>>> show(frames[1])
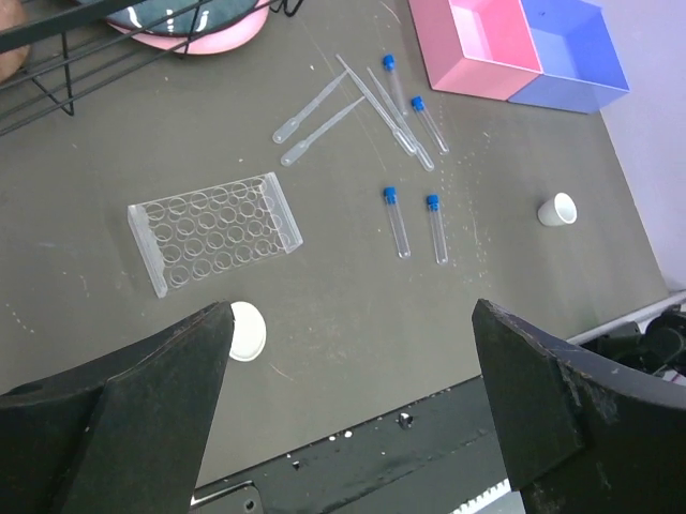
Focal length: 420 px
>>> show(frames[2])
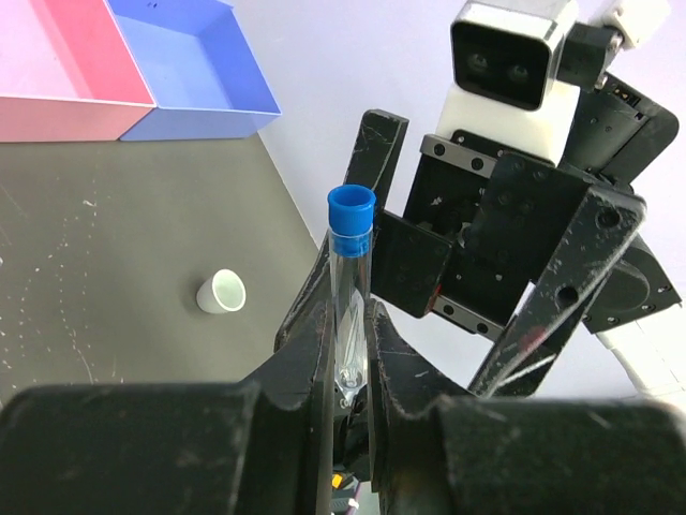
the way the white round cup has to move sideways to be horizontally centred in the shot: right.
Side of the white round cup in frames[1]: right.
